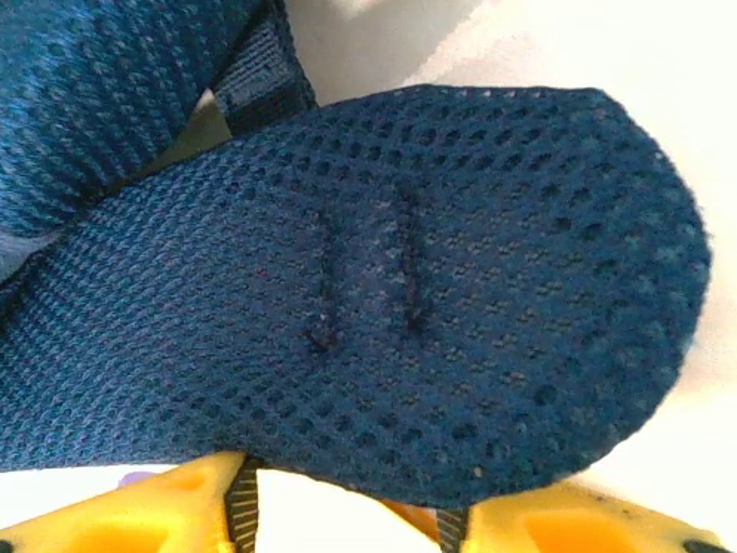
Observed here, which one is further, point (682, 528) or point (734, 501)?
point (734, 501)

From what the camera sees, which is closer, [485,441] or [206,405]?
[485,441]

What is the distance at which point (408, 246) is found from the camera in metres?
0.079

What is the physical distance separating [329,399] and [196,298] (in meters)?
0.031

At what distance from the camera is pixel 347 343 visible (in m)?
0.081

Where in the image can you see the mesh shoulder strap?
[433,300]

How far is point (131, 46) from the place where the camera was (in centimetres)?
8.6

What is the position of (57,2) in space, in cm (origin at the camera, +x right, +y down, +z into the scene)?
(-4.6, -4.0, 8.2)

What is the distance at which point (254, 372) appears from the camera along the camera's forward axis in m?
0.088

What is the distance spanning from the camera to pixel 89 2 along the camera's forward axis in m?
0.081

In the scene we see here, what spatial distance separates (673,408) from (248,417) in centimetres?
7.4

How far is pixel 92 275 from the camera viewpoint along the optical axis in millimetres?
106

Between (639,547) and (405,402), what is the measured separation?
3.0 cm

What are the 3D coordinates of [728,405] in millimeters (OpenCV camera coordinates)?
(61, 22, 101)

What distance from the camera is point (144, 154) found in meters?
0.102

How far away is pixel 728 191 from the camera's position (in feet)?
0.306

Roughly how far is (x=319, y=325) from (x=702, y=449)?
72mm

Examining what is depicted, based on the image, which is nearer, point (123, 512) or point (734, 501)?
point (123, 512)
